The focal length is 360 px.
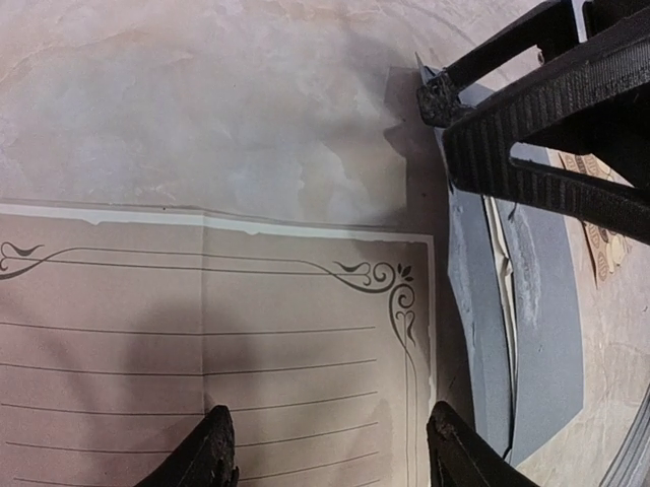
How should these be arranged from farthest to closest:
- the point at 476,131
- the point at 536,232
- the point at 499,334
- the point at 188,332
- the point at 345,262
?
1. the point at 536,232
2. the point at 499,334
3. the point at 345,262
4. the point at 188,332
5. the point at 476,131

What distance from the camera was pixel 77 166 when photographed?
3.58 inches

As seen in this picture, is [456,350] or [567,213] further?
[456,350]

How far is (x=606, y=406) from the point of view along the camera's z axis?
0.703ft

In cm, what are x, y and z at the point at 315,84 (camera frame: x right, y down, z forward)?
(-0.4, -6.5, 13.8)

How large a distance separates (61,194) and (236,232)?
0.058 m

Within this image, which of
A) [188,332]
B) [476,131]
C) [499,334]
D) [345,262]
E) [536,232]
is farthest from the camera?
[536,232]

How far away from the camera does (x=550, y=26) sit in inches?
3.88

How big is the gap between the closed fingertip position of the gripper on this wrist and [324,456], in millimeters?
25

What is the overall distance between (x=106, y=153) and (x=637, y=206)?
0.482ft

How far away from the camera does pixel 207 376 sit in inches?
3.84

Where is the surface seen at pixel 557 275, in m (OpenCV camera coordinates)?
(0.147, 0.020, 0.195)

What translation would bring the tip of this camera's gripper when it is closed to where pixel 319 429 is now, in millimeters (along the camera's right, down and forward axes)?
(-3, 11, 15)

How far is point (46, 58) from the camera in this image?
0.089 meters

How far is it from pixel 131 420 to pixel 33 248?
0.058m

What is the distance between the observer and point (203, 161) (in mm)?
111

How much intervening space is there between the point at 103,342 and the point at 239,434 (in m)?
0.049

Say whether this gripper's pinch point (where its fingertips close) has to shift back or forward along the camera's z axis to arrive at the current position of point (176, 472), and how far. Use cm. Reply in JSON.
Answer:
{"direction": "back", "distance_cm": 3.5}

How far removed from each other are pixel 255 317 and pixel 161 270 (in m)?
0.032

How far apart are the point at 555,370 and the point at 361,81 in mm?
196

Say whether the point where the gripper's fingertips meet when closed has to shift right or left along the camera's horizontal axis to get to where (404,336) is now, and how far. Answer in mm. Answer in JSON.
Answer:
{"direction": "right", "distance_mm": 29}

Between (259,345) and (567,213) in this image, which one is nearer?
(567,213)

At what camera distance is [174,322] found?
97 millimetres

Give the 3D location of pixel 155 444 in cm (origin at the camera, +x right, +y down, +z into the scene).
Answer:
(-5.0, 5.9, 8.6)

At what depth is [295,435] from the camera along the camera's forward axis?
0.105 metres

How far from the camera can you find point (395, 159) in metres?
0.148
